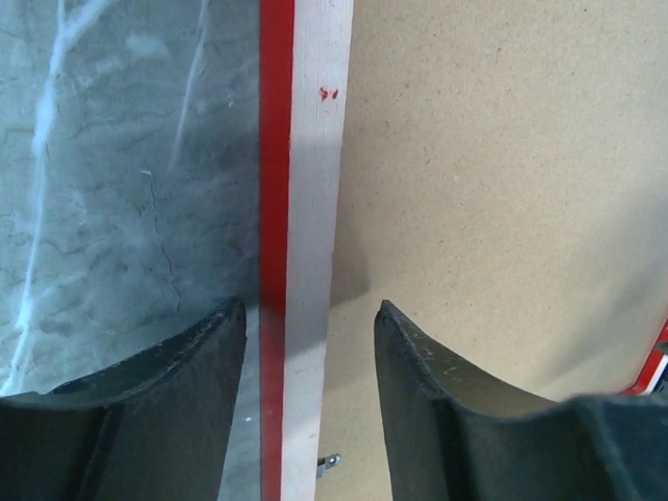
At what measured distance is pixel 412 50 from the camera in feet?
0.426

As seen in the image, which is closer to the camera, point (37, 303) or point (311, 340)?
point (37, 303)

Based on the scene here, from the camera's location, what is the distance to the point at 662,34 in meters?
0.185

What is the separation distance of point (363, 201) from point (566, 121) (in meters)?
0.096

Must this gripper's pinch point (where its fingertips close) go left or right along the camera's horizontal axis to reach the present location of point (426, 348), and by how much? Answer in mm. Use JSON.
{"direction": "right", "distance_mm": 29}

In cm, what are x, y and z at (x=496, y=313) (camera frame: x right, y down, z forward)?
(7.8, 3.0, 21.7)

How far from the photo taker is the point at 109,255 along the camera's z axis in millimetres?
122

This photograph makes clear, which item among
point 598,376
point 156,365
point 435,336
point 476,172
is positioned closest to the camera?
point 156,365

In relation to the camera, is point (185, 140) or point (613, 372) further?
point (613, 372)

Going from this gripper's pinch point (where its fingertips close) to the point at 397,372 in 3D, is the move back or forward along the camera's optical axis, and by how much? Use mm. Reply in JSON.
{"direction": "back", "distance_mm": 38}

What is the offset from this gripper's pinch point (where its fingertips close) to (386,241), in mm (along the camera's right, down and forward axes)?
(27, -22, 11)

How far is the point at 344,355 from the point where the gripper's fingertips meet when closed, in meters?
0.039

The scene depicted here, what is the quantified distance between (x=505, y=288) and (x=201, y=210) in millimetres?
147

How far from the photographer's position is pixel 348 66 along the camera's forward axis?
0.364ft

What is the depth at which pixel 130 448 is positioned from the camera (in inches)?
2.69

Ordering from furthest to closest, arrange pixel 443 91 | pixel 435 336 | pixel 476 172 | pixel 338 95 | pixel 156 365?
pixel 435 336, pixel 476 172, pixel 443 91, pixel 338 95, pixel 156 365

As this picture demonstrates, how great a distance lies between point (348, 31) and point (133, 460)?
0.324ft

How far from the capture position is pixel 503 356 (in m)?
0.240

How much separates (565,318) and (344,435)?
0.145 metres

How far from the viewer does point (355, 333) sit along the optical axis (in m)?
0.175

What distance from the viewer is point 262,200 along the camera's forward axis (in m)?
0.137

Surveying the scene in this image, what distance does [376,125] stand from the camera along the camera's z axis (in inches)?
5.35

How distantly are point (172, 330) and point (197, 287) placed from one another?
0.017 metres

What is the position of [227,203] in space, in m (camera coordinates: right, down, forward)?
(-0.032, -0.014, 0.133)

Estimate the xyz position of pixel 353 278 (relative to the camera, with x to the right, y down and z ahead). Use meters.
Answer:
(0.007, 0.010, 0.161)

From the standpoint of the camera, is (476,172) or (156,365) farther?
(476,172)

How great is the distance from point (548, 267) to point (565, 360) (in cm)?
9.3
